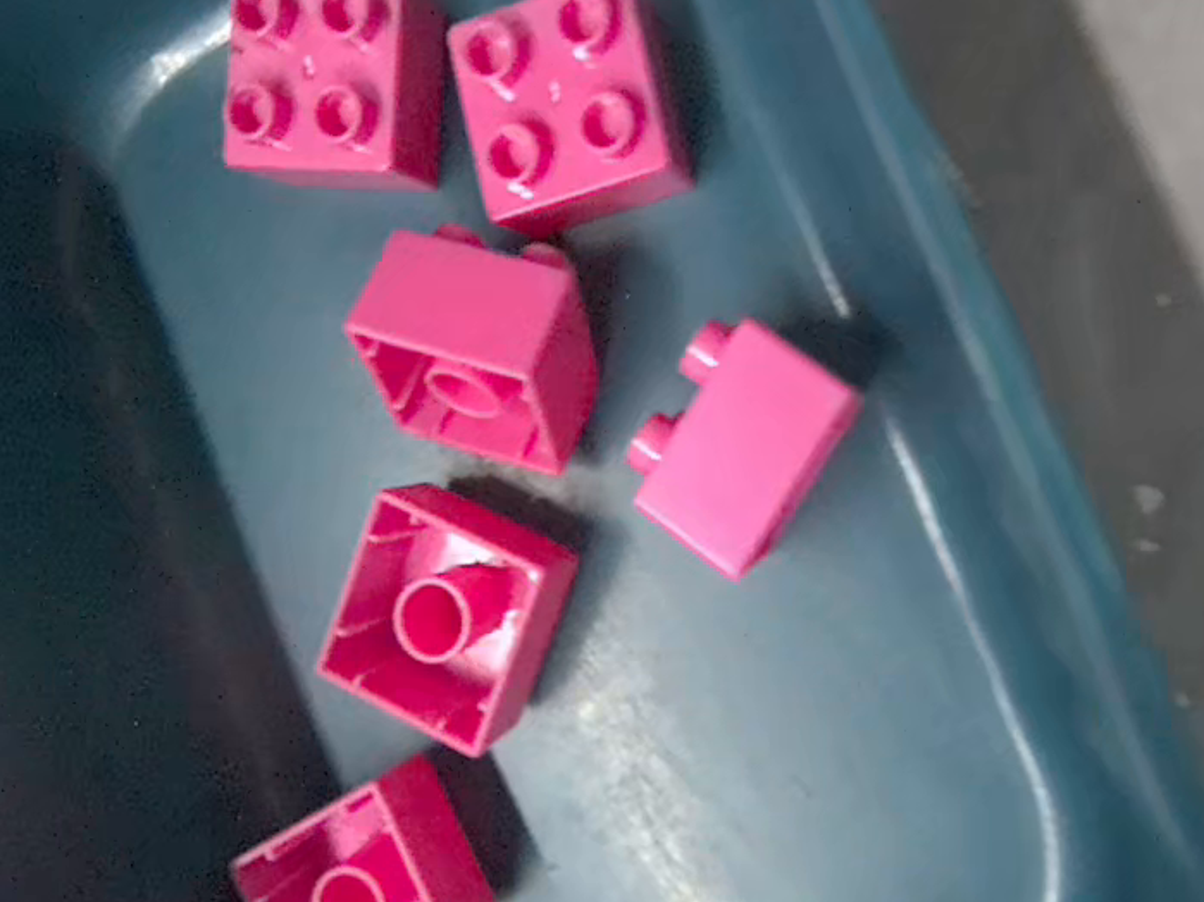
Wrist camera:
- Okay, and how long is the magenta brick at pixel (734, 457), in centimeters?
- 3.1 cm
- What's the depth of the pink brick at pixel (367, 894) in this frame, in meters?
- 0.206 m
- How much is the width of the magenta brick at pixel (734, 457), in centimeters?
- 2.1 cm
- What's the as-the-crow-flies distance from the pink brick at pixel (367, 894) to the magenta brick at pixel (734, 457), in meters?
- 0.103 m
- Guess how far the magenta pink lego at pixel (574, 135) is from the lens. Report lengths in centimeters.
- 18.7 cm
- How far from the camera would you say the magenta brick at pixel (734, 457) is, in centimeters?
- 17.3 cm
